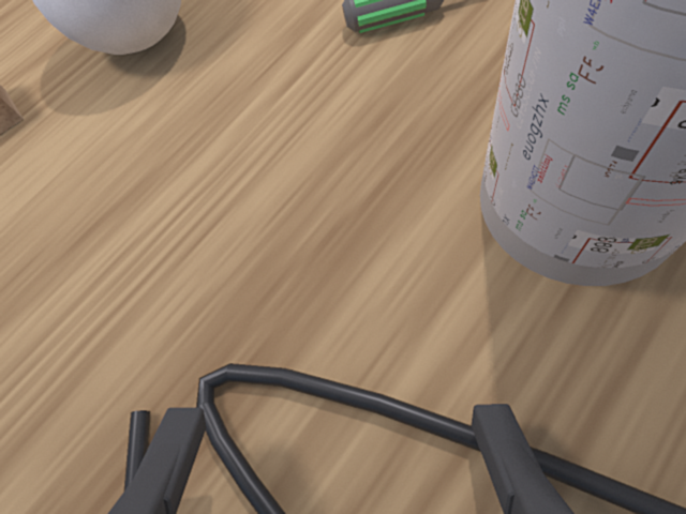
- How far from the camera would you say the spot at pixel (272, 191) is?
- 0.195 m
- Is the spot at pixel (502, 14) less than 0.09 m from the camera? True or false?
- False
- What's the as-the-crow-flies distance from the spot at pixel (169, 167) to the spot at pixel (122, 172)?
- 0.022 m
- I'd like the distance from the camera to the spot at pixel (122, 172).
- 0.211 m
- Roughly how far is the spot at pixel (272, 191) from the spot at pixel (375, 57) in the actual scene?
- 0.081 m
